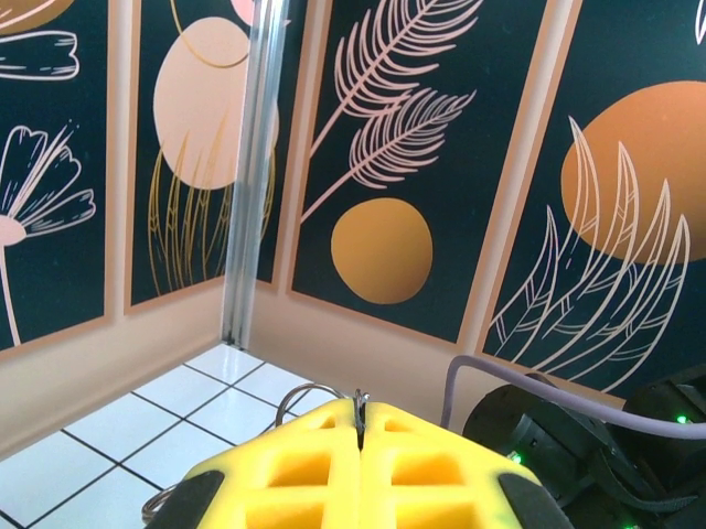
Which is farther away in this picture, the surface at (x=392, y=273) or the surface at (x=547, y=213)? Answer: surface at (x=392, y=273)
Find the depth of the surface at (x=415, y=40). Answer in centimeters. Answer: 63.3
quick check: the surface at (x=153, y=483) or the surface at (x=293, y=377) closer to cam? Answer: surface at (x=153, y=483)
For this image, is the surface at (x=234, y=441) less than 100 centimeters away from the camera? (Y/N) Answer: Y
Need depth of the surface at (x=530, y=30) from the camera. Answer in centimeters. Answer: 57.3
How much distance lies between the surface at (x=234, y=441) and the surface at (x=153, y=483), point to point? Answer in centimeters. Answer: 10.8
